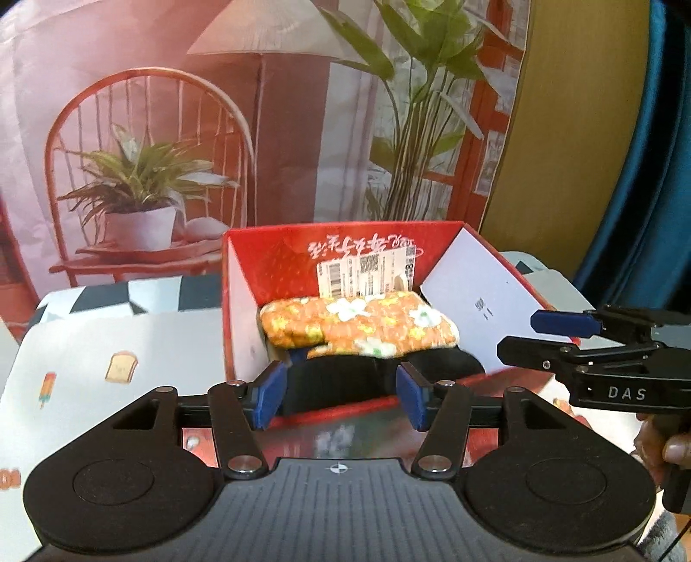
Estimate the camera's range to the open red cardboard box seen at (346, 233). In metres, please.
Approximately 0.365 metres.
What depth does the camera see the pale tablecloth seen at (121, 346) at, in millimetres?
Looks like 339 millimetres.
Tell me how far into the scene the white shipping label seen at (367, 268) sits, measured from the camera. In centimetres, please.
40.2 centimetres, roughly.
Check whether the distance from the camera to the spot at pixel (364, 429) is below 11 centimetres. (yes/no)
No
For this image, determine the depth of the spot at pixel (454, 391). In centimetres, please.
It's about 9.6 centimetres away.
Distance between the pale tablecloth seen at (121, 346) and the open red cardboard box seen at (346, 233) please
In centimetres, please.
31.6 centimetres
